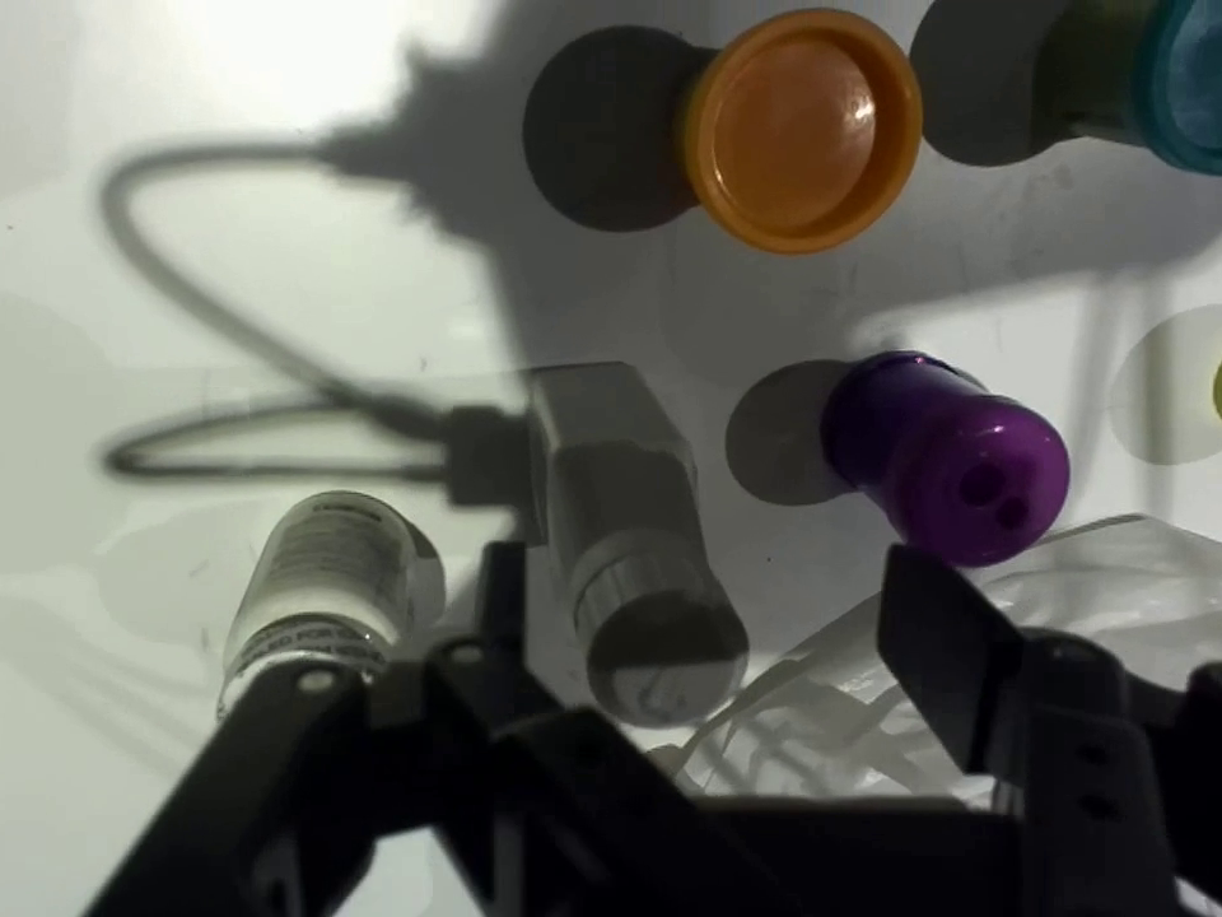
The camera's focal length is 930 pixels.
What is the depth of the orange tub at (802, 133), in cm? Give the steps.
Real size ≈ 5.1 cm
Edges: (722, 50), (884, 212)
Size in the image = √((884 − 722)² + (212 − 50)²) = 229 px
Distance from the camera = focal length × real size ÷ size in the image = 930 × 5.1 ÷ 229 = 20.7 cm
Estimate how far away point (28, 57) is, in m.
0.234
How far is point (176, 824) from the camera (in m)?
0.091
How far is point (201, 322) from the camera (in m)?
0.262
